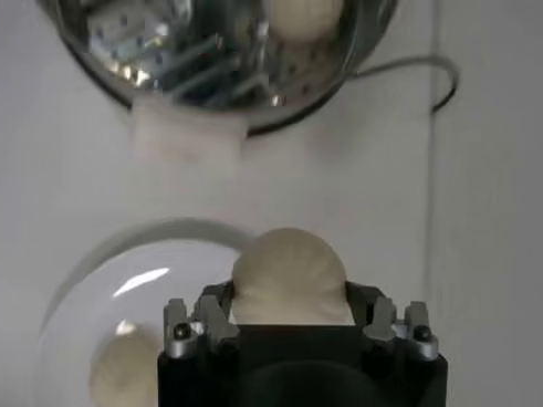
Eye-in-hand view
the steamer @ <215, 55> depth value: 370 millimetres
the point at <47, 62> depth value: 455 millimetres
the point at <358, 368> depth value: 137 millimetres
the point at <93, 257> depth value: 443 millimetres
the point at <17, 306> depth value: 420 millimetres
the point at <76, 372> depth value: 420 millimetres
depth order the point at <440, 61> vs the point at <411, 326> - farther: The point at <440, 61>
